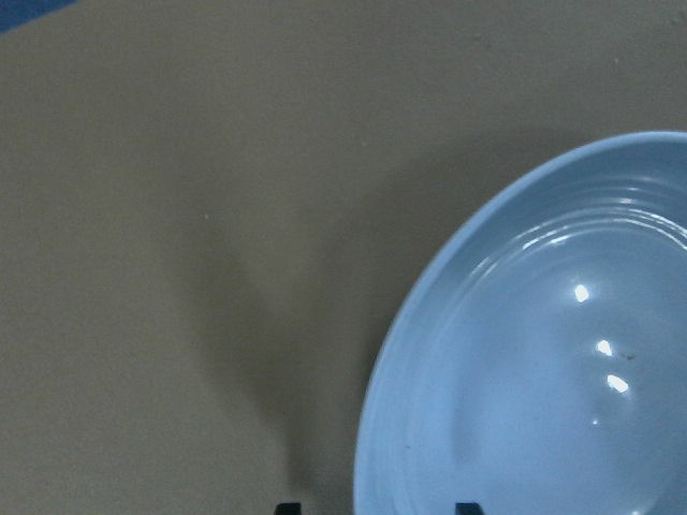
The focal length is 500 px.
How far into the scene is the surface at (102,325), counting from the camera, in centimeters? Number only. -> 13.9
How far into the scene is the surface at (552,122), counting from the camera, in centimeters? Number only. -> 16.7
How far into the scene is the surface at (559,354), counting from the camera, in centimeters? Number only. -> 17.2
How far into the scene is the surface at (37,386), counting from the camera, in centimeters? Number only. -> 13.6
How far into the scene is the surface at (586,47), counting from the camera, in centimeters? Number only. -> 16.7
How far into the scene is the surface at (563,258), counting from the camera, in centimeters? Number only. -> 16.8
